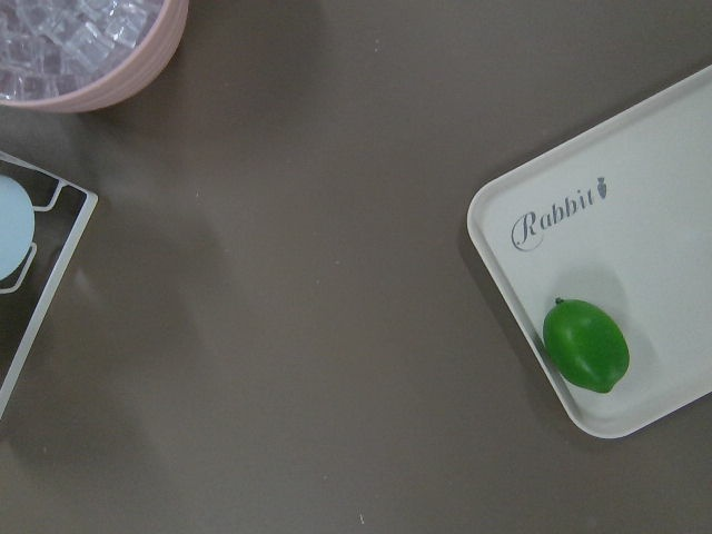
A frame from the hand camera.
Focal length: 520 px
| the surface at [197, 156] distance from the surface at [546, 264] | 29.3cm. |
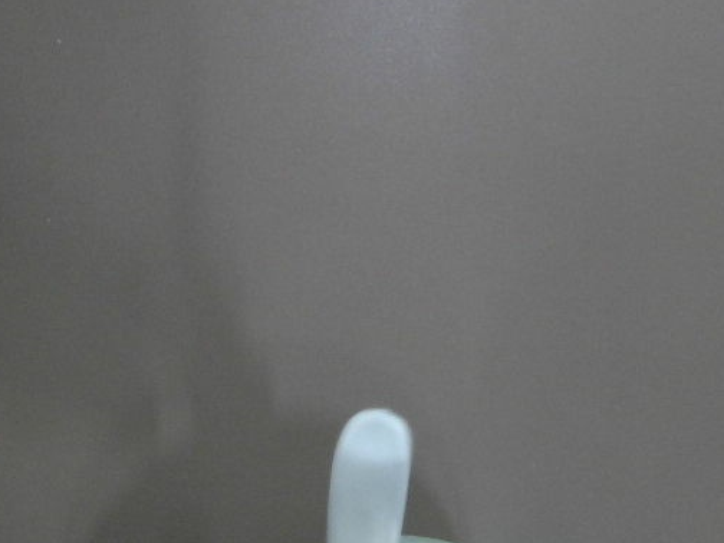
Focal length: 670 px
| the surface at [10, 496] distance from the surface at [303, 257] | 12.0cm. |
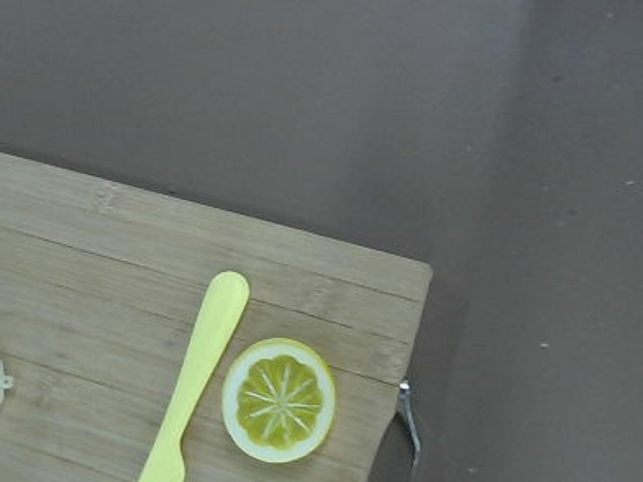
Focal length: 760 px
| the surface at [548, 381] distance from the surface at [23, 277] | 29.5cm. |
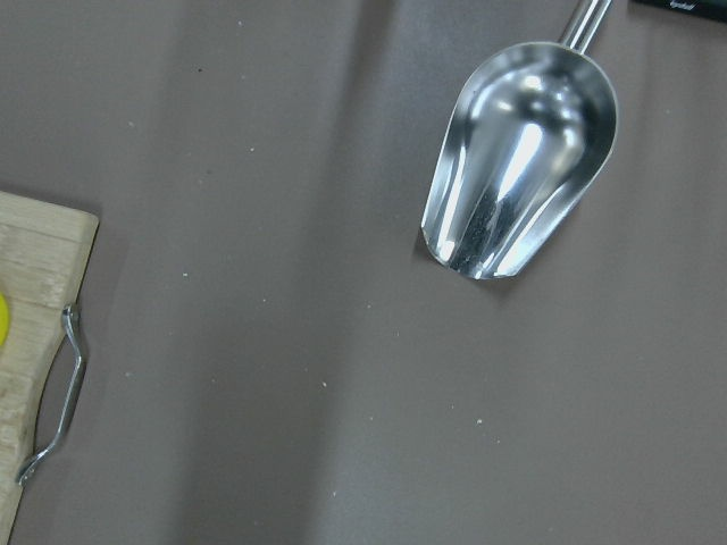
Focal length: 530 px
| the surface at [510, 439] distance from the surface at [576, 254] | 13.0cm. |
